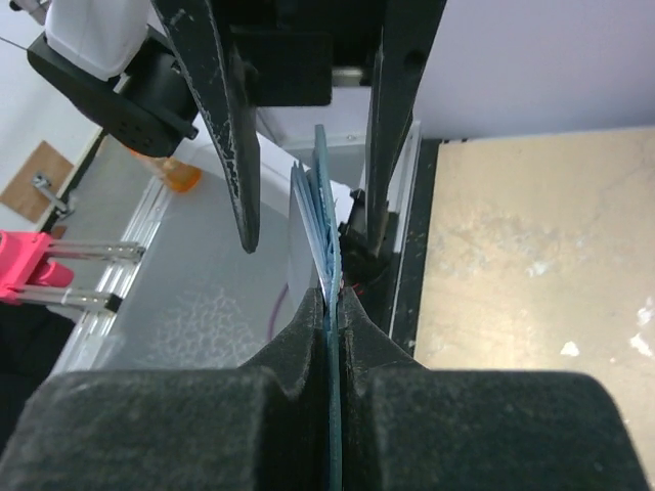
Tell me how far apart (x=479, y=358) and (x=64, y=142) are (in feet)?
9.238

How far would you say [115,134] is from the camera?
0.367 m

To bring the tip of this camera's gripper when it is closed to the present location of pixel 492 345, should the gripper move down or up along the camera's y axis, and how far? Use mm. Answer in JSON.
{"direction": "down", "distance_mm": 101}

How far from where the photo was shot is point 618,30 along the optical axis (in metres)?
0.496

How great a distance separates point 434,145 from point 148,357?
1.957 feet

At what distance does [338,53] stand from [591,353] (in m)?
0.453

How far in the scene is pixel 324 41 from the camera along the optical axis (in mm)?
161

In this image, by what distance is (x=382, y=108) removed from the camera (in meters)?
0.152

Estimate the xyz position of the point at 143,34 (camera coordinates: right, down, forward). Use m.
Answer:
(-0.153, -0.174, 0.319)

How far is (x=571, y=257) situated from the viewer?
1.687 feet

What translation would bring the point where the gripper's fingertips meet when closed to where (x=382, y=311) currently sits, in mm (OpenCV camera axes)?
(68, 69, 413)

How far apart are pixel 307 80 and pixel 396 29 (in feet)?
0.195

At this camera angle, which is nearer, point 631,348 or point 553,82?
point 631,348

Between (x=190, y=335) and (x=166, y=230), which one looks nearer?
(x=190, y=335)

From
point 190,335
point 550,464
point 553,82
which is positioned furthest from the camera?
point 190,335

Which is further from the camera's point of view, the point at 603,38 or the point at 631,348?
the point at 603,38

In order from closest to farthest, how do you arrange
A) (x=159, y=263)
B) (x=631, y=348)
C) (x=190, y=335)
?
(x=631, y=348)
(x=190, y=335)
(x=159, y=263)

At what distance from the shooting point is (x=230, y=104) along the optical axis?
15.1 cm

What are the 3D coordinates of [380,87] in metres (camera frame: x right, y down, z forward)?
(0.017, -0.060, 0.148)

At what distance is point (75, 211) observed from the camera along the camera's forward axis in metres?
2.381

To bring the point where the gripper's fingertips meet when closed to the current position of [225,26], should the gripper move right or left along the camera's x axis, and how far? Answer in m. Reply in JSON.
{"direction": "left", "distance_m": 0.038}

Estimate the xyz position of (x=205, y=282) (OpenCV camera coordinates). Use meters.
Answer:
(-0.223, 0.055, 0.695)

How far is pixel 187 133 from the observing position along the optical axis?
0.373 meters

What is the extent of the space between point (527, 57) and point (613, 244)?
0.279 meters

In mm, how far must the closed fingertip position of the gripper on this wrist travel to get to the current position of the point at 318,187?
44

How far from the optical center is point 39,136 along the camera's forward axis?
2.319 meters

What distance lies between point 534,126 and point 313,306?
25.65 inches
